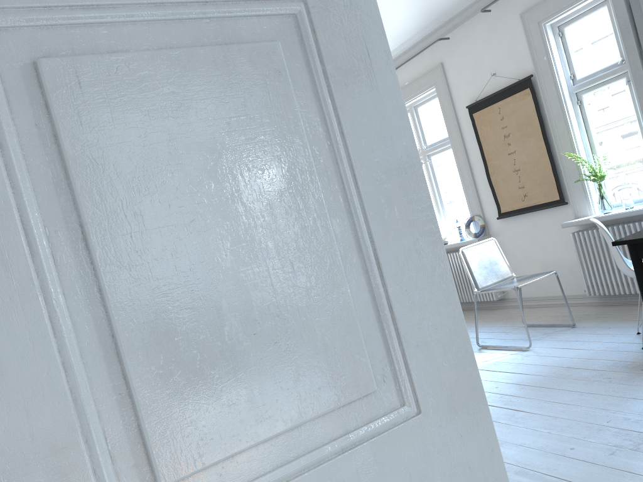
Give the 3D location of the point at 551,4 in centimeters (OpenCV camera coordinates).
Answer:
(182, -195, 440)

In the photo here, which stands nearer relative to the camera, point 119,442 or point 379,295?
point 119,442

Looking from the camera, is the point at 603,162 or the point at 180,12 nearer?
the point at 180,12

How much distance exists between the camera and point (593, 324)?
164 inches

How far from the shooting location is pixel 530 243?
5.18m

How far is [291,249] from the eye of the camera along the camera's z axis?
28.4 inches

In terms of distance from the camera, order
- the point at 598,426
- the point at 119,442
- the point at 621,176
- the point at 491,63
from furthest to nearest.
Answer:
the point at 491,63 → the point at 621,176 → the point at 598,426 → the point at 119,442

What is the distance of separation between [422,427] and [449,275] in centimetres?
23

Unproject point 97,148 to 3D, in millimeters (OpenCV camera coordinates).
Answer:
(-251, -115, 623)

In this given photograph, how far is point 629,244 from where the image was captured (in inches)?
107

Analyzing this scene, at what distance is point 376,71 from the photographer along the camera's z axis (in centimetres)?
82

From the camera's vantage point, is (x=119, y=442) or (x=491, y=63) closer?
(x=119, y=442)

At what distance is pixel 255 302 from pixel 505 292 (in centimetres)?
527

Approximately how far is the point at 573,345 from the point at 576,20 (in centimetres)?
254

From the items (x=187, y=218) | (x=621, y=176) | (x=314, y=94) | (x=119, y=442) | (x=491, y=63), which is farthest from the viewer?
(x=491, y=63)

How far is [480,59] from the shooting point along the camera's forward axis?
5.14 m

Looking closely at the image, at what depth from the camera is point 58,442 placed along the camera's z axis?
0.57 meters

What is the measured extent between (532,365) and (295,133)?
3.32 metres

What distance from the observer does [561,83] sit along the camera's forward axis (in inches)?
178

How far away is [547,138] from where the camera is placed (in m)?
4.75

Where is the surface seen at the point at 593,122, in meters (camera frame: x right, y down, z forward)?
(2.20, -1.04, 4.50)

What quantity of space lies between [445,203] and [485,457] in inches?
218

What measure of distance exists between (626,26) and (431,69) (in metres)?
4.06
